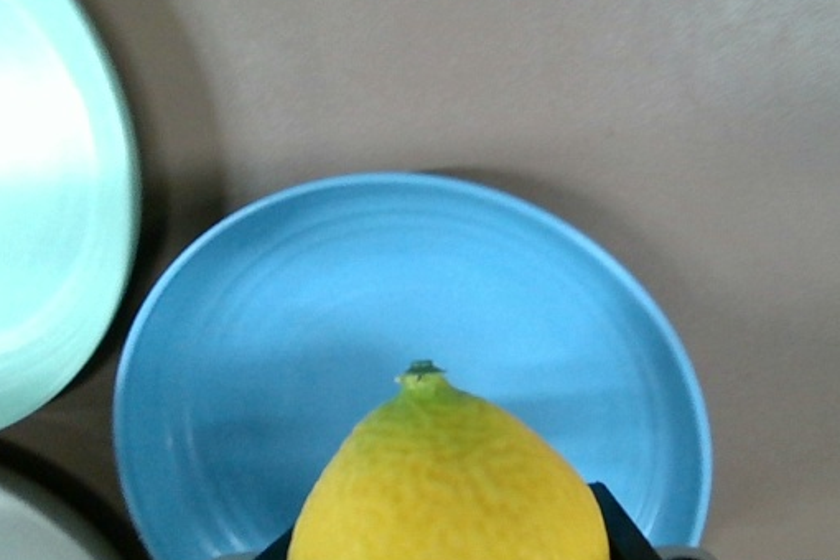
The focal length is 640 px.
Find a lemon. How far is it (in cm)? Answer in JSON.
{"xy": [448, 534], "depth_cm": 9.7}
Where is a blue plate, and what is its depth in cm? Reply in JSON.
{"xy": [282, 366], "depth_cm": 22.1}
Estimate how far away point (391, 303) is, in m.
0.213
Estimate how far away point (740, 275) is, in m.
0.212
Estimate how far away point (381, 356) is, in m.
0.218
